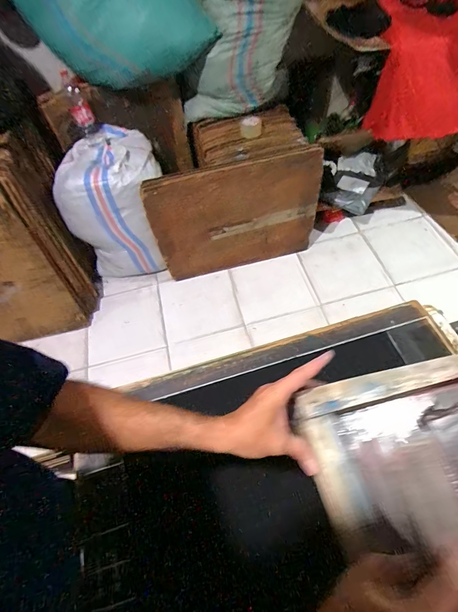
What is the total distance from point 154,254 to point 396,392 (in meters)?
1.401

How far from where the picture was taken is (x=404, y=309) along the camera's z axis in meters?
0.712

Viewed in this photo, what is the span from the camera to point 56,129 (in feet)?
4.834

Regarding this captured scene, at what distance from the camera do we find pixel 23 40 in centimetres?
134.6

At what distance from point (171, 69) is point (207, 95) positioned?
192 millimetres

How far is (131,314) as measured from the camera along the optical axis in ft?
5.721

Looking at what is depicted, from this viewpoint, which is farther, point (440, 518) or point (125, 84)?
point (125, 84)

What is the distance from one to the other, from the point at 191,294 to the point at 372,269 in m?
1.001

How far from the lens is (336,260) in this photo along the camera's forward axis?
5.899 feet

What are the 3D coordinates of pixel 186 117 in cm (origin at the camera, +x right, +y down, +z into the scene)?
(-21.3, -93.3, 157.0)

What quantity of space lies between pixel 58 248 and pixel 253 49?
1212 mm

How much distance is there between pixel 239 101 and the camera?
1485 mm

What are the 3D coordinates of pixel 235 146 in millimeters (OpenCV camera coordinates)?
(28, -717, 1422)

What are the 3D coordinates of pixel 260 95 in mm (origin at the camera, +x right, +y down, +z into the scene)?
(146, -973, 1466)

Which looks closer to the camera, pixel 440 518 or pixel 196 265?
pixel 440 518

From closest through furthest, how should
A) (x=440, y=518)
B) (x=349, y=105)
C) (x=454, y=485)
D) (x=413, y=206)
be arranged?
(x=440, y=518), (x=454, y=485), (x=349, y=105), (x=413, y=206)

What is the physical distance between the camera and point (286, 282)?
5.665ft

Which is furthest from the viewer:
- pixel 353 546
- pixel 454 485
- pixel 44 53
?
pixel 44 53

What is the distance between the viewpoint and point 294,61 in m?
1.471

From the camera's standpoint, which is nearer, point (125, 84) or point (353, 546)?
point (353, 546)

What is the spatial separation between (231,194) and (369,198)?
85.6 centimetres

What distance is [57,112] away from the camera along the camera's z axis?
4.599ft

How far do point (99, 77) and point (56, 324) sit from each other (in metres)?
1.181
